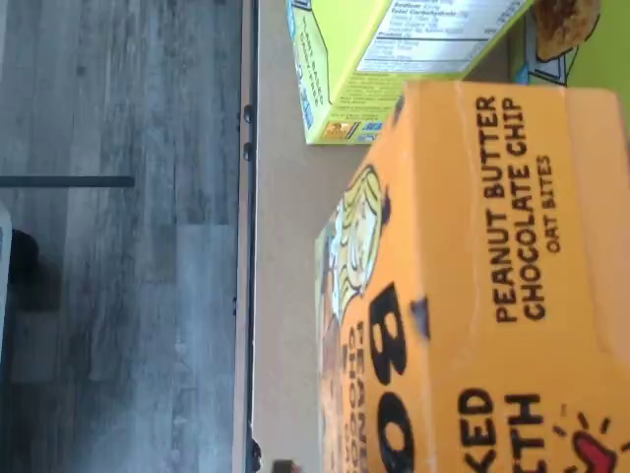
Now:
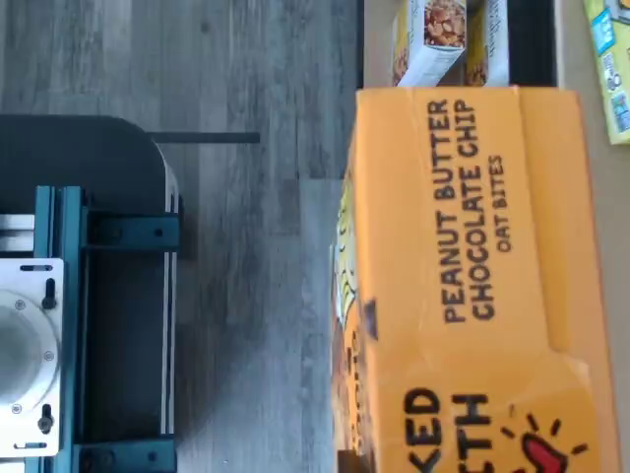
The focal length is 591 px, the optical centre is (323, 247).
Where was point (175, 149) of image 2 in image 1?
[42, 193]
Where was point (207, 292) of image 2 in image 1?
[69, 345]
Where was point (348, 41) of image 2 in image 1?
[231, 87]
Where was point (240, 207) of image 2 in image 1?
[110, 253]
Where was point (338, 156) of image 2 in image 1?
[218, 200]
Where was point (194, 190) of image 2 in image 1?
[60, 236]
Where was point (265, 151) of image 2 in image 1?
[139, 195]
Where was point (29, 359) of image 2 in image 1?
out of view
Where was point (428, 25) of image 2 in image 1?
hidden
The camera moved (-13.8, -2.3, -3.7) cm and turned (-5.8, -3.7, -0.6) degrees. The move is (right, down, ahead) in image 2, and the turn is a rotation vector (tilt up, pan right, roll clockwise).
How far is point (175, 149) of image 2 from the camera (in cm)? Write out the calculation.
Same point in image 1: (42, 193)
Lens distortion: small
Without the rotation = (42, 193) rotated by (5.8, 3.7, 0.6) degrees = (85, 132)
Shift in x = 85 − 175 = -90 px
Pixels from centre = 85 − 323 = -238 px
Depth = (focal length × move right − pixels from centre × move ahead) ÷ shift = (591 × (-13.8) − (-238) × (-3.7)) ÷ (-90) = (-8155.8 − 880.6) ÷ (-90) = -9036.4 ÷ (-90) = 100.4 cm
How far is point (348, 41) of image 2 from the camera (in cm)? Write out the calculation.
Same point in image 1: (231, 87)
Lens distortion: small
Without the rotation = (231, 87) rotated by (5.8, 3.7, 0.6) degrees = (269, 22)
Shift in x = 269 − 348 = -79 px
Pixels from centre = 269 − 323 = -54 px
Depth = (focal length × move right − pixels from centre × move ahead) ÷ shift = (591 × (-13.8) − (-54) × (-3.7)) ÷ (-79) = (-8155.8 − 199.8) ÷ (-79) = -8355.6 ÷ (-79) = 105.8 cm
